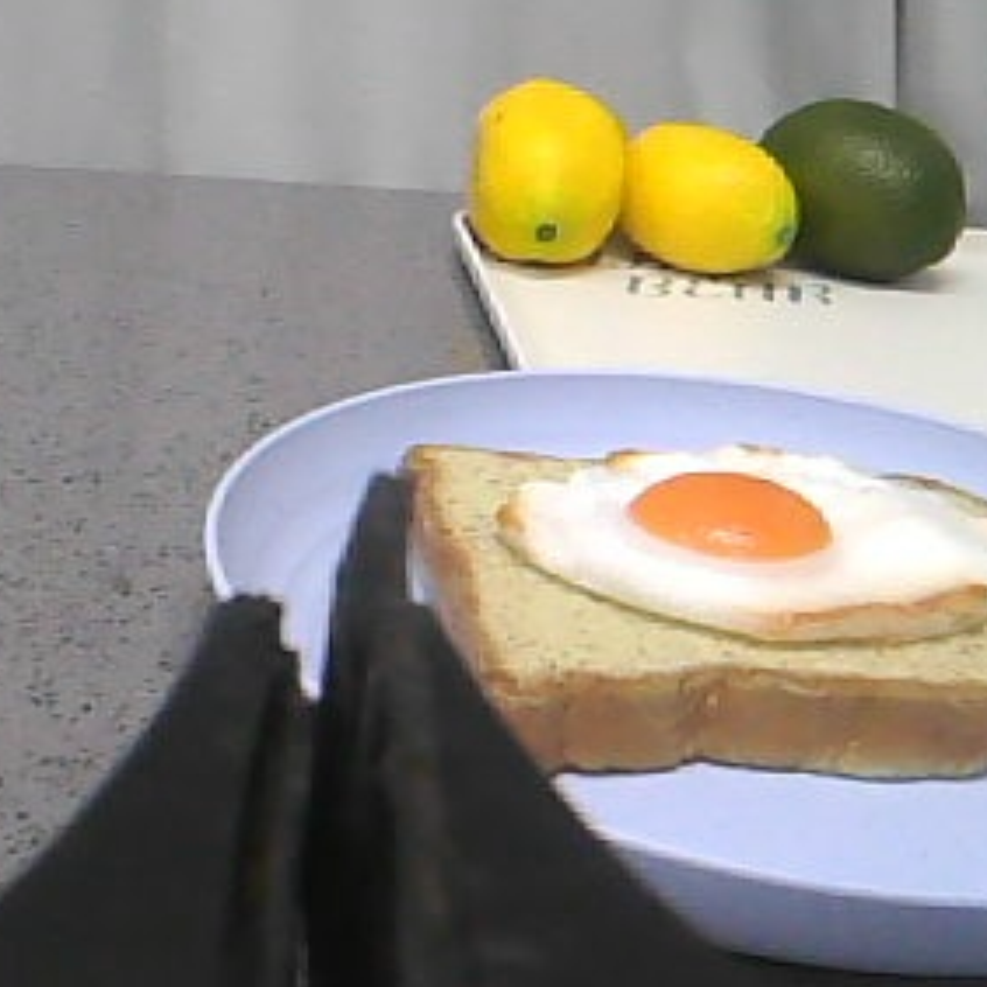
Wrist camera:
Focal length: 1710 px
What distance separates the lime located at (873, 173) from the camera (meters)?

around 0.651 m

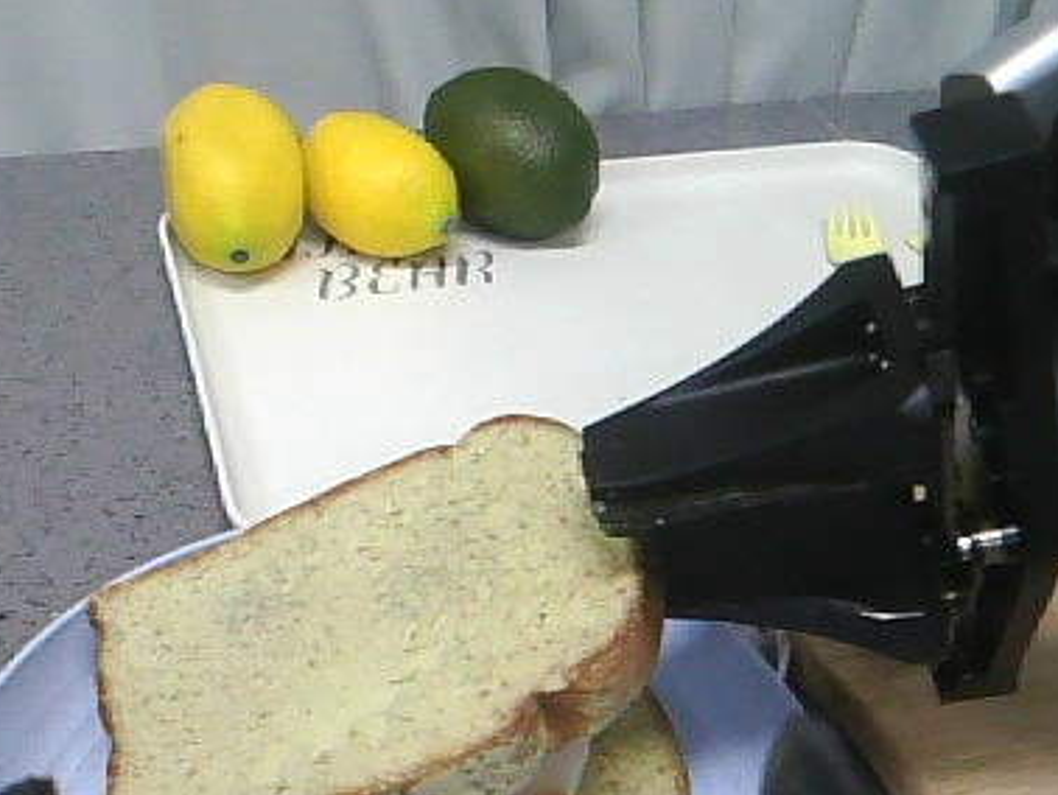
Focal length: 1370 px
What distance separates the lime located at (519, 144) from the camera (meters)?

around 0.586 m

